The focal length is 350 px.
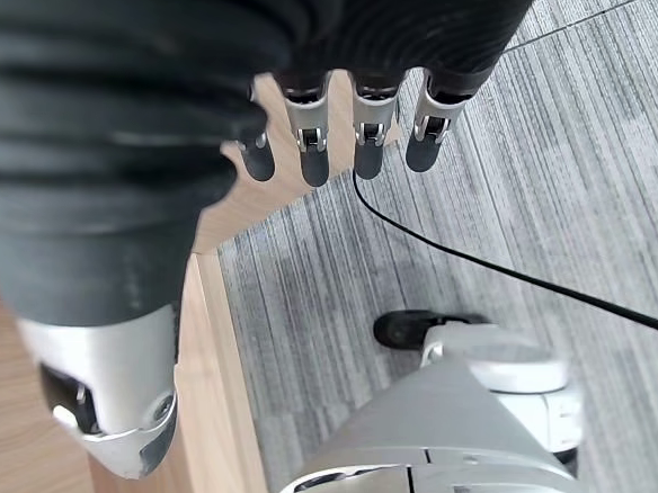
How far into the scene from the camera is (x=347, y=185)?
0.66m

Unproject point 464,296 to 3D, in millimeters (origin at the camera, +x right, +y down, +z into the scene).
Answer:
(215, 80, 587)

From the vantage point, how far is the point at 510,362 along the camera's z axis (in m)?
0.30

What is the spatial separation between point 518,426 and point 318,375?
0.51m

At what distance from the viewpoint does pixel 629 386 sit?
0.52 meters

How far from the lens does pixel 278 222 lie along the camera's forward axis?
2.256 feet

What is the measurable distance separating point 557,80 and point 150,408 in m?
0.70

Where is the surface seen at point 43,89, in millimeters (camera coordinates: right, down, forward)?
(-34, -19, 40)

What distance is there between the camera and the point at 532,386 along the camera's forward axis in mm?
282

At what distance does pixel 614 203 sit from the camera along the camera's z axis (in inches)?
21.55

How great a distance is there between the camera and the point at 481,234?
589 mm

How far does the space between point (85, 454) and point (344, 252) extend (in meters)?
0.65

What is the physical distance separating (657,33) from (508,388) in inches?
23.94

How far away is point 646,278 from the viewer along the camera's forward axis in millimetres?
528

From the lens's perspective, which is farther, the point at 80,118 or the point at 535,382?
the point at 535,382

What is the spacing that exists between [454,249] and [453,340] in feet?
0.87

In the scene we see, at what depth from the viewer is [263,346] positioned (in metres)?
0.68

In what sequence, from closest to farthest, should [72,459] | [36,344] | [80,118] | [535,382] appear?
[80,118] → [36,344] → [535,382] → [72,459]

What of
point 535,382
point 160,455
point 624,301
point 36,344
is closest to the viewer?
point 36,344

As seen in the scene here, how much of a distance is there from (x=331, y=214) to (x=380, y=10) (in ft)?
1.96

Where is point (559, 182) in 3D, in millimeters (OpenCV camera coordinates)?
(345, -95, 568)

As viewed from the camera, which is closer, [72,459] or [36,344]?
[36,344]
